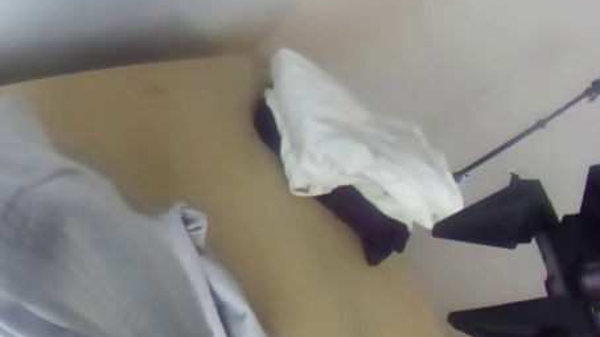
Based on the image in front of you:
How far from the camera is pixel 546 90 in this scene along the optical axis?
5.239ft

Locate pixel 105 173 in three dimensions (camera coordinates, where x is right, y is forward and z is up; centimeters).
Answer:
(-16.6, 36.6, -0.2)

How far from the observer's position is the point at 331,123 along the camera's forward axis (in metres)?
0.54

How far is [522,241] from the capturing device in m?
0.33

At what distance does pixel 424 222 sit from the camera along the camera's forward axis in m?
0.65

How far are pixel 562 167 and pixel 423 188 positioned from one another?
4.425 feet

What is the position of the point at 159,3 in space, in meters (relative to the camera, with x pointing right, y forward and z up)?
(-0.182, 0.588, 0.237)

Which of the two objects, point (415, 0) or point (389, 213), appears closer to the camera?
point (389, 213)

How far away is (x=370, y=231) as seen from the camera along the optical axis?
627 millimetres

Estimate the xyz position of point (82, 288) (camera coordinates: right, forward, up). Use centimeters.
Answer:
(-5.5, 10.4, -3.0)

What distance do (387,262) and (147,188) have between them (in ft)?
1.35

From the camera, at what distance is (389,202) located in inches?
24.88

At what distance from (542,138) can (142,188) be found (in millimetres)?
1673

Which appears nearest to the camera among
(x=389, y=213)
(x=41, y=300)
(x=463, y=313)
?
(x=41, y=300)

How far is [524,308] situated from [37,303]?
26.0 cm

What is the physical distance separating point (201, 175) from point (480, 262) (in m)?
1.65

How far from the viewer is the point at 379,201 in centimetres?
63.1

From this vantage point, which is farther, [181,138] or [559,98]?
[559,98]

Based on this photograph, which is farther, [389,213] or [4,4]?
[389,213]

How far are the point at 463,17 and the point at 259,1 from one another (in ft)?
3.87

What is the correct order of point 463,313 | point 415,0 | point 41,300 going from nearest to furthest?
point 41,300
point 463,313
point 415,0

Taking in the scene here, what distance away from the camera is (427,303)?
2.376 ft

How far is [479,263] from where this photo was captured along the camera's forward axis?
180.9cm
